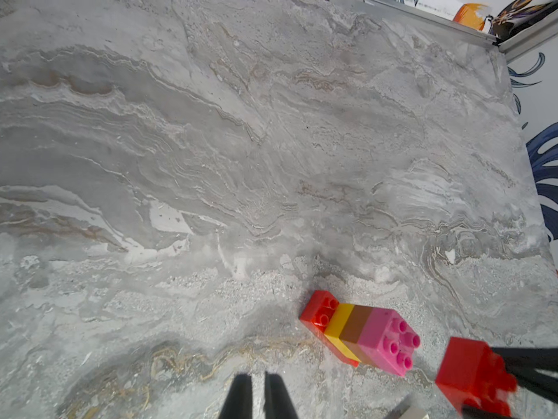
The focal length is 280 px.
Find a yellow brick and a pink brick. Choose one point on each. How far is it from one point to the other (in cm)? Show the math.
Yellow brick: at (344, 310), depth ~ 23.6 cm
Pink brick: at (388, 342), depth ~ 19.4 cm
Difference across the image ~ 2.1 cm
Depth difference = 23.6 - 19.4 = 4.2 cm
Total distance = sqrt(difference across the image**2 + depth difference**2) = sqrt(2.1**2 + 4.2**2) = 4.7 cm
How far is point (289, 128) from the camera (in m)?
0.274
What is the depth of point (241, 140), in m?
0.249
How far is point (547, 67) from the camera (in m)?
0.522
